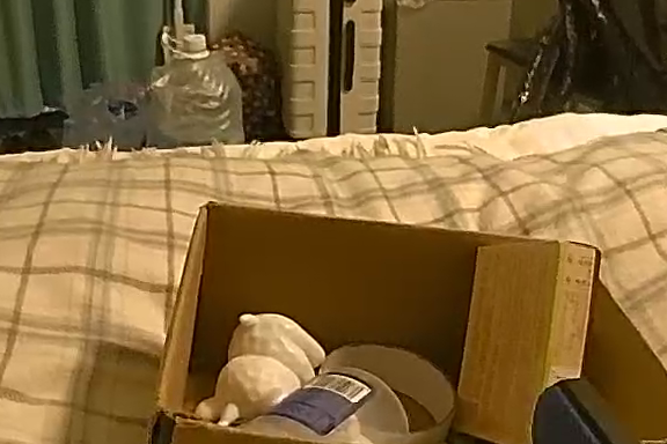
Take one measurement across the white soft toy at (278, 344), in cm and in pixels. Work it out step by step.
Actual span ≈ 5.1 cm
Edge pixels: (233, 333), (323, 356)
Span in the image = √((323 − 233)² + (356 − 333)²) = 93 px
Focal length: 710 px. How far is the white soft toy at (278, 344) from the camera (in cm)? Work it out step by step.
Depth = focal length × actual span ÷ span in the image = 710 × 5.1 ÷ 93 = 38.9 cm
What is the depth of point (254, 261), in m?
0.39
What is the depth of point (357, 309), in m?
0.40
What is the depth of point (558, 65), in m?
1.46
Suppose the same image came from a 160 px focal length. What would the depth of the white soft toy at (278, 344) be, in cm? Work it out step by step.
Depth = focal length × actual span ÷ span in the image = 160 × 5.1 ÷ 93 = 8.8 cm
